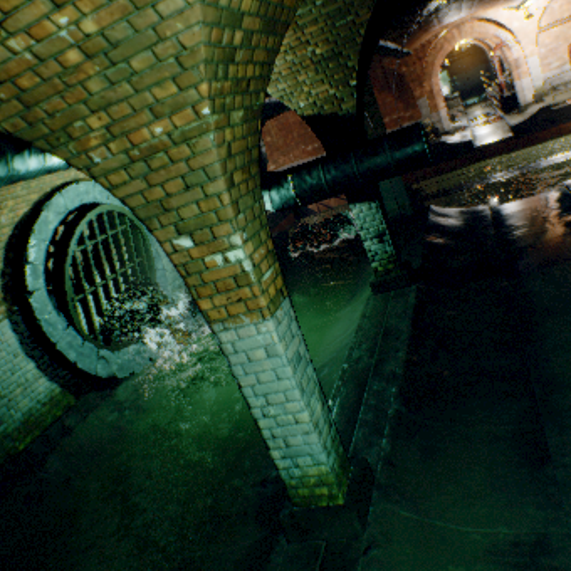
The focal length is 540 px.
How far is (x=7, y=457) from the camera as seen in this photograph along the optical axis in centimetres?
721

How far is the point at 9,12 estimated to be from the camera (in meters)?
2.47

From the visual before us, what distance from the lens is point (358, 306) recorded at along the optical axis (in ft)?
28.9

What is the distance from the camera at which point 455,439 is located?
5092 millimetres

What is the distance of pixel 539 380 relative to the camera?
583cm

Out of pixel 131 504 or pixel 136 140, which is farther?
pixel 131 504

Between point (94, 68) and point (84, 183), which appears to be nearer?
point (94, 68)

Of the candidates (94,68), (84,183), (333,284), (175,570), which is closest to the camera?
(94,68)

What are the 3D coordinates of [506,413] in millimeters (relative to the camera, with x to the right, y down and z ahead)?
(2152, 1240, 5292)

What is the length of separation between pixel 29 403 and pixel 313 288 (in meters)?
6.24

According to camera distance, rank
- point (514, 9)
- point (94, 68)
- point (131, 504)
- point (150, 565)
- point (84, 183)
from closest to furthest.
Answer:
point (94, 68)
point (150, 565)
point (131, 504)
point (84, 183)
point (514, 9)

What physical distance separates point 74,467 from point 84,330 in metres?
2.11

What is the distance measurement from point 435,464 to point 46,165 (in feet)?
15.6

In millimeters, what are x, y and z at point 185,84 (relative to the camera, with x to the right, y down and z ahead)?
(-537, -1082, 2842)

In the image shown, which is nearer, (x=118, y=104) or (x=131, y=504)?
(x=118, y=104)

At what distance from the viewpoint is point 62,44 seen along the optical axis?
2.65m

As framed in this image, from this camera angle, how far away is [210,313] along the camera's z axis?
3.76m

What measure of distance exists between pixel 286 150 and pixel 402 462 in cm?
2539

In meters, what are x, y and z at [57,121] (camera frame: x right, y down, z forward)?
(-1.32, -0.95, 3.07)

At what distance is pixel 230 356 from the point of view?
3.87 meters

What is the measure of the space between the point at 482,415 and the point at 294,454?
2.29 meters

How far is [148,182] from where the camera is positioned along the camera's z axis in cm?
334

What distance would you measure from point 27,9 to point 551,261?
27.1 feet
